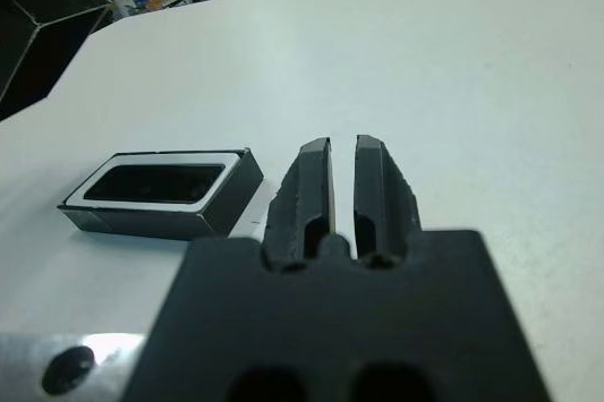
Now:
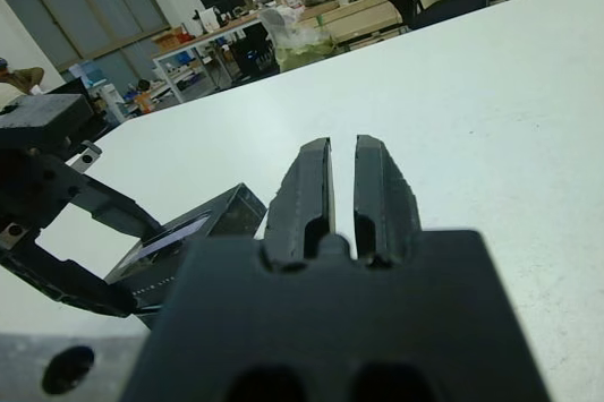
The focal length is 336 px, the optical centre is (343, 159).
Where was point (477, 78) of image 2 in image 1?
[517, 7]
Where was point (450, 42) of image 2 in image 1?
out of view
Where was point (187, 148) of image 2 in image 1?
[181, 52]
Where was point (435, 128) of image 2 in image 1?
[456, 57]
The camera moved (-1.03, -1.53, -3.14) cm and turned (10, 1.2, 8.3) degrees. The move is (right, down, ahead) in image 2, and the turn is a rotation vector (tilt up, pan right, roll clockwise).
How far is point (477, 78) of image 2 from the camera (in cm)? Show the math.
Same point in image 1: (517, 7)
Lens distortion: small
Corrected for the turn = (517, 7) rotated by (-10, -1.2, -8.3) degrees = (479, 53)
Disparity in y = 53 - 78 = -25 px
Pixels from centre = 53 - 159 = -106 px
Depth = (focal length * move down - pixels from centre * move ahead) / disparity = (336 * (-1.53) - (-106) * (-3.14)) / (-25) = (-514.08 - 332.84) / (-25) = -846.92 / (-25) = 33.9 cm
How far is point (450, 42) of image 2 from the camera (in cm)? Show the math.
Same point in image 1: out of view, so can't triangulate
Depth by eye ≈ 45.3 cm
